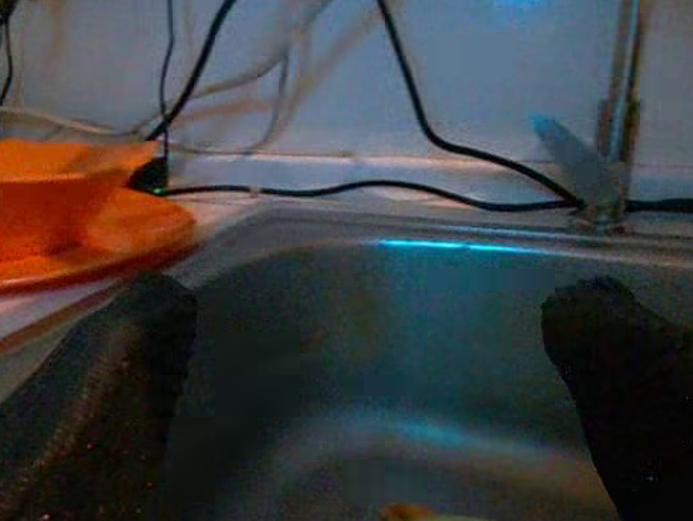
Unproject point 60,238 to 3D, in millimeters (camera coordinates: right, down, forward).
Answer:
(-186, -14, 345)

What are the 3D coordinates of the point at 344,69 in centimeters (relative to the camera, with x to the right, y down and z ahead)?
(-0.1, -15.9, 44.3)

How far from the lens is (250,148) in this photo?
0.510 m

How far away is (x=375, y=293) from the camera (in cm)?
38.6

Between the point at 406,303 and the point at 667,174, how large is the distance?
0.218 m

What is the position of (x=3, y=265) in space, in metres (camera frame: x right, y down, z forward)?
(-0.212, 0.003, 0.327)

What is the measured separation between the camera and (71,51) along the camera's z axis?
527 mm

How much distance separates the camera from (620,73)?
345 mm

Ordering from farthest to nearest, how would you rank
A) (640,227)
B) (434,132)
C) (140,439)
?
(434,132) > (640,227) > (140,439)

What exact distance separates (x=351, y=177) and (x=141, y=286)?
399mm

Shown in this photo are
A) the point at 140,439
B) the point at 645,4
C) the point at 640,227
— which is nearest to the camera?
the point at 140,439

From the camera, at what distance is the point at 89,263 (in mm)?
315

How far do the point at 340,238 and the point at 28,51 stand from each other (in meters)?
0.418

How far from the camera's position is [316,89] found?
0.459 metres

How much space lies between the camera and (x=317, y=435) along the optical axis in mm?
396

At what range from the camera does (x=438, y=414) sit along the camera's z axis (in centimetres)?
39.6

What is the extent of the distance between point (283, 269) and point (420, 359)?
0.120 m

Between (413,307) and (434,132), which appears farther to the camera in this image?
(434,132)

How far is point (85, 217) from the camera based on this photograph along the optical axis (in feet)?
1.142

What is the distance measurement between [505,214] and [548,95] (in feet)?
0.308

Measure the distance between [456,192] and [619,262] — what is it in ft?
0.474

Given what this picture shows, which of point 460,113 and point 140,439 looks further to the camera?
point 460,113

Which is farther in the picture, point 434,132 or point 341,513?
point 434,132
